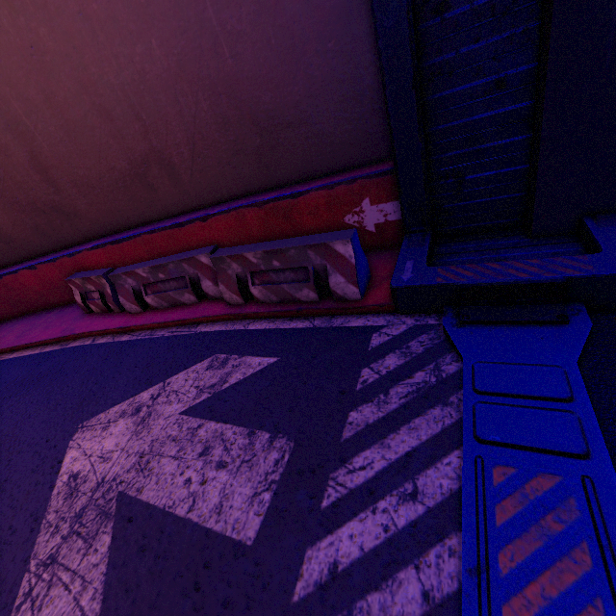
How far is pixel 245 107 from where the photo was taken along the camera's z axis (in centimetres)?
519

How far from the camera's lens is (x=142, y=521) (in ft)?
9.30

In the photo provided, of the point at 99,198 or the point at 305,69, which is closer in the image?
the point at 305,69

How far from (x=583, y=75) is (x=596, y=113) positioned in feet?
1.32

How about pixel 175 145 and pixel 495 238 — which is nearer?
pixel 495 238

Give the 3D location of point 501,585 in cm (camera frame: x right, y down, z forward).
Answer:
(111, 158, 176)

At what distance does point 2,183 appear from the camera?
716cm

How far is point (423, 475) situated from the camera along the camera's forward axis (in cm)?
241

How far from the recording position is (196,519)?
2.69 meters

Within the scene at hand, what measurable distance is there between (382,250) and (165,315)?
13.9 feet

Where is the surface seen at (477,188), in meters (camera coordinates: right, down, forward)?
(2.37, -1.67, 4.30)

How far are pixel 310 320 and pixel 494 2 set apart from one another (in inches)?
162

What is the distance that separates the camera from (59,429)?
4316 millimetres

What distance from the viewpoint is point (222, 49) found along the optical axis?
4777 mm

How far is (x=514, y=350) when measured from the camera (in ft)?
9.71

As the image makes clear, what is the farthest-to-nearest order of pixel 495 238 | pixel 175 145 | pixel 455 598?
1. pixel 175 145
2. pixel 495 238
3. pixel 455 598

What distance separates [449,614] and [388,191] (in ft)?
15.3

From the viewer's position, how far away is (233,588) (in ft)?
7.24

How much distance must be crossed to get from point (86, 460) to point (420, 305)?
14.6 feet

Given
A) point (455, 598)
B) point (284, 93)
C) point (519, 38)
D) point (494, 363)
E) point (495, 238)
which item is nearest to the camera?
point (455, 598)

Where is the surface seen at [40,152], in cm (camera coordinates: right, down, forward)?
(-573, -334, 661)

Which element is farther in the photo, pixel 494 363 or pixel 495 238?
pixel 495 238

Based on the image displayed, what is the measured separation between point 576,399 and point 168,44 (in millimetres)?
7057
